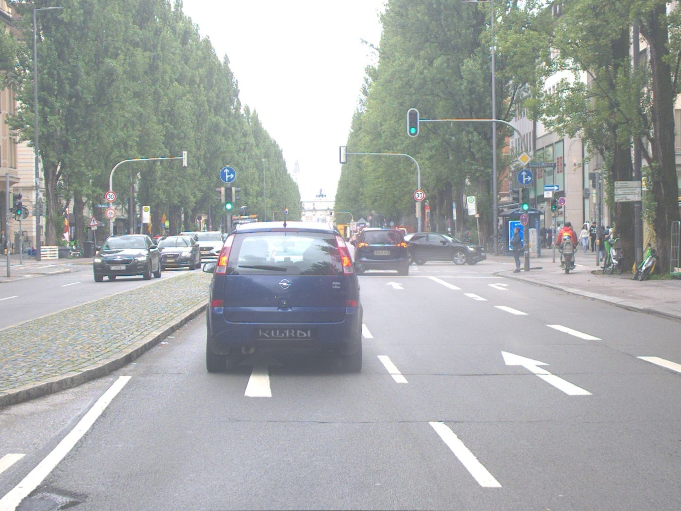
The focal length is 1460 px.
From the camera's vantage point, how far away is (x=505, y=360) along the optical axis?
1695 cm

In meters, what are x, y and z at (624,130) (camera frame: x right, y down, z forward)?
(9.49, -4.16, 48.88)

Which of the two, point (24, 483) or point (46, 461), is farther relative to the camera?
point (46, 461)

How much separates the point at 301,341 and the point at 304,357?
2.21ft

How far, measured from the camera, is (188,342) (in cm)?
1939

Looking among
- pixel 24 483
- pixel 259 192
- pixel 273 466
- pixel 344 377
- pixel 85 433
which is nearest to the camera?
pixel 24 483

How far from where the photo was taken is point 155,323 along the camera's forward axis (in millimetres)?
21441

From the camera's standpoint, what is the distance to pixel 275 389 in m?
14.2

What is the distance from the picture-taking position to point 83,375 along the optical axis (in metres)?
14.1

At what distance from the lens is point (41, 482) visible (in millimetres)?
8855

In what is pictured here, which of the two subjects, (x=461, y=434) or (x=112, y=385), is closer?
(x=461, y=434)

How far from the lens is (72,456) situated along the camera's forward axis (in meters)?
9.94

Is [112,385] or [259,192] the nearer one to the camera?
[112,385]

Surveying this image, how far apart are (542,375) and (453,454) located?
5.64 m

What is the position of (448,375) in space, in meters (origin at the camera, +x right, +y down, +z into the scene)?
(1.15, 1.27, 15.55)

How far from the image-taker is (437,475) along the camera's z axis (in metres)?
9.26

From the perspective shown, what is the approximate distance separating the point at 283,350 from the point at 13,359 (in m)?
3.24

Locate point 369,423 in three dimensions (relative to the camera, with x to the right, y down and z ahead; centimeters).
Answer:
(23, 133, 1162)

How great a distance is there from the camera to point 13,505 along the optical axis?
8.05 metres

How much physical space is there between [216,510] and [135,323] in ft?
44.6

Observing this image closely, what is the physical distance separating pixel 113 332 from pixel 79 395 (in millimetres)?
6075

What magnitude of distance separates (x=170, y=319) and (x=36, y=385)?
923 centimetres

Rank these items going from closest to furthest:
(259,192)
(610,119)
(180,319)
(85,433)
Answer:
(85,433)
(180,319)
(610,119)
(259,192)
